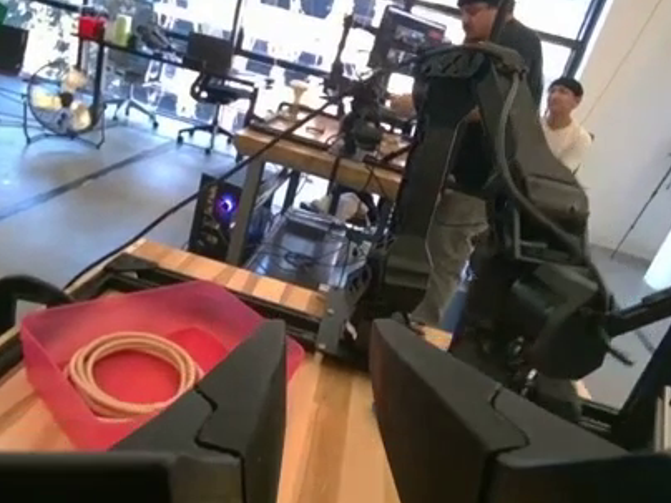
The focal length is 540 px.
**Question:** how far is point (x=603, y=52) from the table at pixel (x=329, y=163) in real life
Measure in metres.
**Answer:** About 3.37 meters apart.

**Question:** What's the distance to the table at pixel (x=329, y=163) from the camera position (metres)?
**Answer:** It's 1.91 meters away.

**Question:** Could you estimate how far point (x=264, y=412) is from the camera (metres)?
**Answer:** Looks like 0.07 meters.

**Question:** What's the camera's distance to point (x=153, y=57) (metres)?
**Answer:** The depth is 4.23 meters.

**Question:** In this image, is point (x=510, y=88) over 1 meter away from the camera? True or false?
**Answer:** False.

